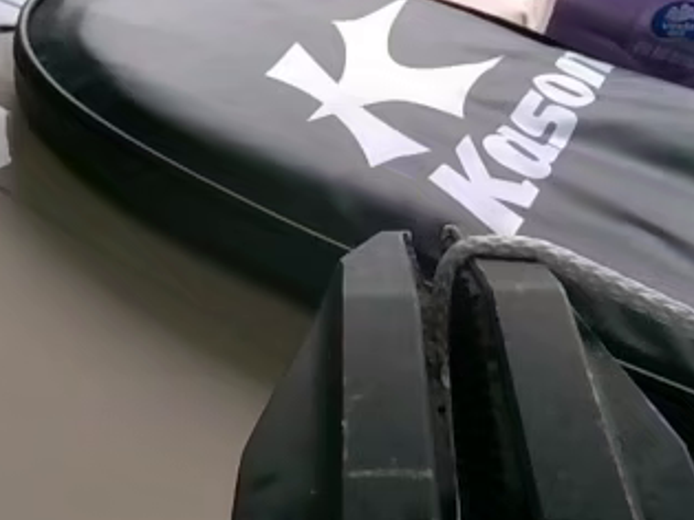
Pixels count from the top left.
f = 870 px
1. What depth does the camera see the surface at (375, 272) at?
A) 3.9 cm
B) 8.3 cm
B) 8.3 cm
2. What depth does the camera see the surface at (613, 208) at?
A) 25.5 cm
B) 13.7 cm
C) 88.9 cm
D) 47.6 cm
A) 25.5 cm
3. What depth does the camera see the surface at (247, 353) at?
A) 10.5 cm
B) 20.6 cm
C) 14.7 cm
B) 20.6 cm
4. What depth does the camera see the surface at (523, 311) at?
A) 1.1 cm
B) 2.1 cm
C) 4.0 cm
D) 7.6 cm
D) 7.6 cm
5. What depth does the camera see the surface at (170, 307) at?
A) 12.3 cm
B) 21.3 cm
B) 21.3 cm
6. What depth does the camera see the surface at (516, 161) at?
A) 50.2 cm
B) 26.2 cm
B) 26.2 cm
